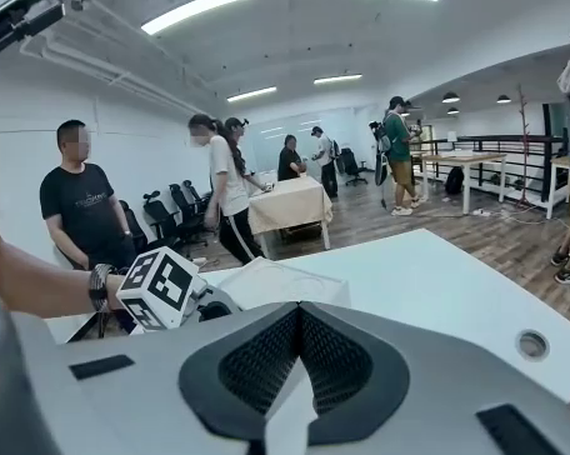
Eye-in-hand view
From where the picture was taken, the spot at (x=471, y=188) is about 2.57 m away.
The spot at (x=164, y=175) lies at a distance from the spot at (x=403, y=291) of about 4.08 m.
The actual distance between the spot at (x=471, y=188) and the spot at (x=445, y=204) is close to 1.12 m.
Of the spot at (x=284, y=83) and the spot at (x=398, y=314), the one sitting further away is the spot at (x=284, y=83).
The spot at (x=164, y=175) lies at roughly 3.28 m from the camera.
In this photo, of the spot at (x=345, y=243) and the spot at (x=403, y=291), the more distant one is the spot at (x=345, y=243).
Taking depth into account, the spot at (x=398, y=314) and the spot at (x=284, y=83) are 5.94 m apart.
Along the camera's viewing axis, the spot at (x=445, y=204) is 2.35 m out.
